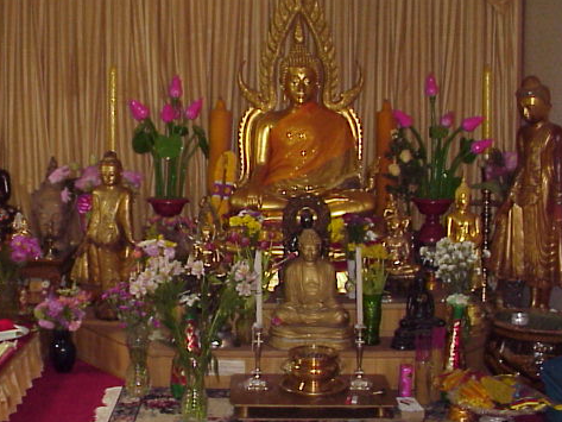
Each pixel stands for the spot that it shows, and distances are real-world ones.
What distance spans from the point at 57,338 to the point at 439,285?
2.39 m

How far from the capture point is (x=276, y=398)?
163 inches

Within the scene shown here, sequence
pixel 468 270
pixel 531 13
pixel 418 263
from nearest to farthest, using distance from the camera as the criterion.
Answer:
pixel 468 270
pixel 418 263
pixel 531 13

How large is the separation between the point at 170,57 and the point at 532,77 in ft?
9.41

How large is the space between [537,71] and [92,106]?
134 inches

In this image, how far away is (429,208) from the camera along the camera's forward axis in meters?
6.10

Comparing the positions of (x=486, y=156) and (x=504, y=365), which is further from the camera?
(x=486, y=156)

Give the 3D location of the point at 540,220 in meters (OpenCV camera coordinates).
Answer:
(1.52, 0.06, 5.37)

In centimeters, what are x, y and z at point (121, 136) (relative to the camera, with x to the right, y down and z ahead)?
(-125, -59, 705)

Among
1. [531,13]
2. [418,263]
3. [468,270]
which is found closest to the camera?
[468,270]

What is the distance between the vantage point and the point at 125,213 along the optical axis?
18.2ft

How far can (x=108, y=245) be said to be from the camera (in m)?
5.55

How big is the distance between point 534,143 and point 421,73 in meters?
1.90

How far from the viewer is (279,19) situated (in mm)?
6784

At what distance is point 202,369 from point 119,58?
356cm

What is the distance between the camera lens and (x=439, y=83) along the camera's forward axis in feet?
23.3

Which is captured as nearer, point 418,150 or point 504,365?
point 504,365

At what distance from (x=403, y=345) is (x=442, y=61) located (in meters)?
3.09

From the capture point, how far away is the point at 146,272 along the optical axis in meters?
4.09

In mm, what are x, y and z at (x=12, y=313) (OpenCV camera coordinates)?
(-1546, 589, 5152)

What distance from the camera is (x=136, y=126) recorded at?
277 inches

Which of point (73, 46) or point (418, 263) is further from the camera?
point (73, 46)

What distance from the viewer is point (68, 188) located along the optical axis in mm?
6371
